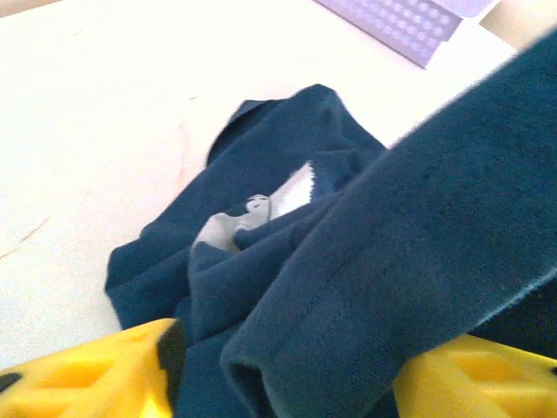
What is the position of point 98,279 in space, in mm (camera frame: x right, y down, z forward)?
(-147, 58, 277)

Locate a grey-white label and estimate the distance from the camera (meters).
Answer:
(262, 205), 0.267 meters

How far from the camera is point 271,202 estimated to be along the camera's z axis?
0.872 ft

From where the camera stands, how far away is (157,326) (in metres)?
0.086

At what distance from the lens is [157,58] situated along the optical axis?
40.1 centimetres

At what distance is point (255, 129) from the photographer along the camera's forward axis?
0.339m

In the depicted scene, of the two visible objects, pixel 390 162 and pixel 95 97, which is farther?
pixel 95 97

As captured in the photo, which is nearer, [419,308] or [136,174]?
[419,308]

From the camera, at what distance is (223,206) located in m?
0.293

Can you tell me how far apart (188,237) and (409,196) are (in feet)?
0.718

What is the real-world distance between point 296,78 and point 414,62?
16.9 centimetres

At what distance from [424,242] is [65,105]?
39.7cm

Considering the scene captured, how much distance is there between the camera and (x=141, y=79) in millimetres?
383

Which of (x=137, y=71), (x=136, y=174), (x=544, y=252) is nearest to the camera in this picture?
(x=544, y=252)

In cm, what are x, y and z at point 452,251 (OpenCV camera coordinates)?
(3.5, 0.9, 6.8)

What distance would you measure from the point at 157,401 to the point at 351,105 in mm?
384

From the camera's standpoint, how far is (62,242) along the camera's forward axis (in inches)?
11.31

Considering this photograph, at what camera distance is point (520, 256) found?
0.204 ft
